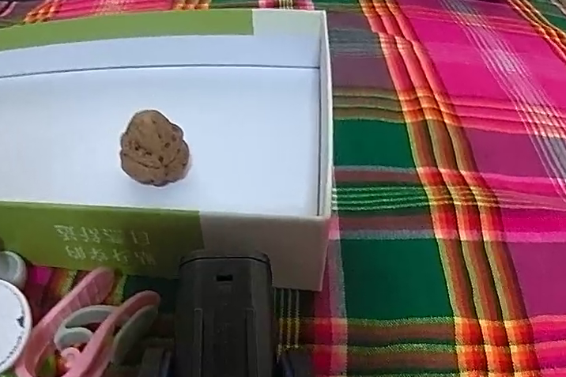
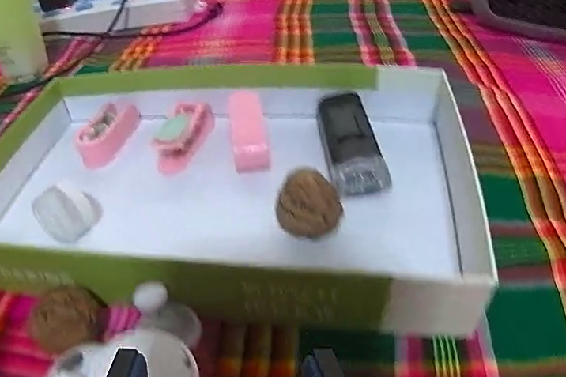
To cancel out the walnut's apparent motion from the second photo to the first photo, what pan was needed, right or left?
left

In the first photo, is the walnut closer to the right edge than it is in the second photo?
no

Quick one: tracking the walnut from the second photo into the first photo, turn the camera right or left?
left

